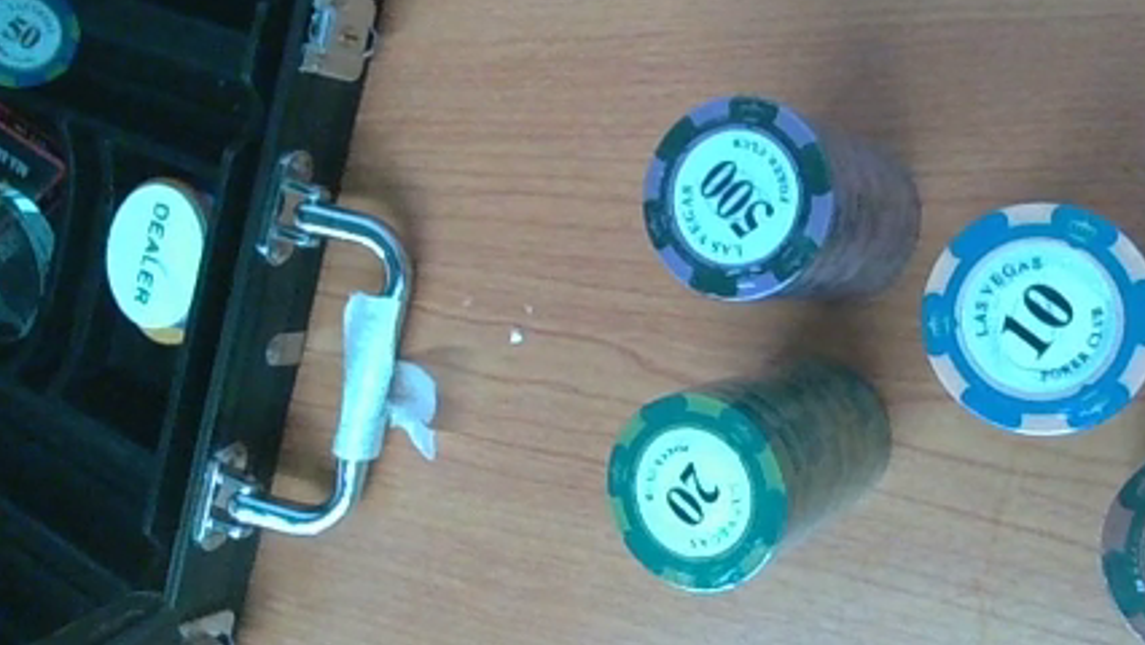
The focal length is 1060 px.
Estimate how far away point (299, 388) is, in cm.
34.8
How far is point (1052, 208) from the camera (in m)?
0.180
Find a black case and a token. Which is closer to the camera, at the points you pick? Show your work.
Black case: at (25, 487), depth ≈ 38.5 cm
Token: at (1041, 321), depth ≈ 18.0 cm
Depths: 18.0 < 38.5
Answer: token
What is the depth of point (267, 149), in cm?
30.7
